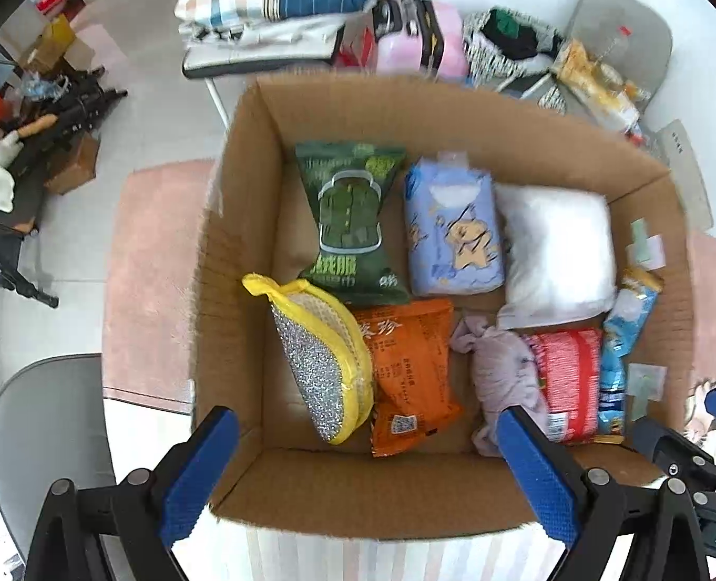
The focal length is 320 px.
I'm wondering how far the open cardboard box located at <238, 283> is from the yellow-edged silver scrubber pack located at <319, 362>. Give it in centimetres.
6.9 centimetres.
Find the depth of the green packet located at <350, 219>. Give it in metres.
0.208 metres.
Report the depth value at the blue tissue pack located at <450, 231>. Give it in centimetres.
23.4 centimetres.
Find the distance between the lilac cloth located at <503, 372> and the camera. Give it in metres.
0.207 metres.
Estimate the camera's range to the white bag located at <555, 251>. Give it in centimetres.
20.1 centimetres.
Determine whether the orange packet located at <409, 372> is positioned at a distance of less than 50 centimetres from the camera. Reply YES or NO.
YES.
